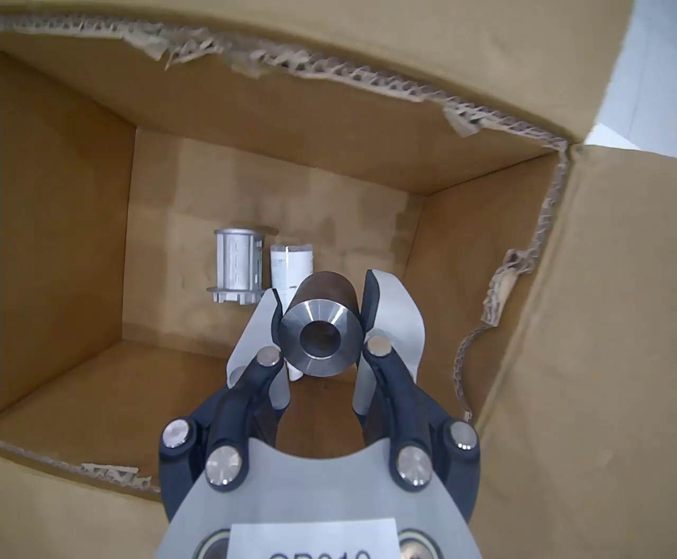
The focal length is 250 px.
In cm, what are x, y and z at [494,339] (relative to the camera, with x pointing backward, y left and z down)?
(-14.0, -8.9, 3.5)

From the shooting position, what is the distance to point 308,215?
258 millimetres

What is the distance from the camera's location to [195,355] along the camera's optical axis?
27.3 cm

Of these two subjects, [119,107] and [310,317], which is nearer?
[310,317]

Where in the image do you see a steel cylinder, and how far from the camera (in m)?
(322, 340), 0.109 m

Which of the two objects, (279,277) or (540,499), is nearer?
(540,499)

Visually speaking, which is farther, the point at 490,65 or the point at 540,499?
the point at 540,499

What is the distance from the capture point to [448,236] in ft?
0.681

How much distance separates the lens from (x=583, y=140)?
110mm

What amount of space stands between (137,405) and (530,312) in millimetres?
279

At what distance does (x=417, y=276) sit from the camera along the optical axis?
9.83 inches

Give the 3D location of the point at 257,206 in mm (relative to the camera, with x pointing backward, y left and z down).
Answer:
(-252, 75, -68)

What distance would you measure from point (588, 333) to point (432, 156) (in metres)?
0.128

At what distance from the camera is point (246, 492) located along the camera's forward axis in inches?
2.15

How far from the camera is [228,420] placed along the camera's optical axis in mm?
69

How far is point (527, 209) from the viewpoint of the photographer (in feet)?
0.430

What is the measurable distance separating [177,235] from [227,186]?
0.229 feet

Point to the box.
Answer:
(339, 159)

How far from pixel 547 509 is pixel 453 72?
217 mm
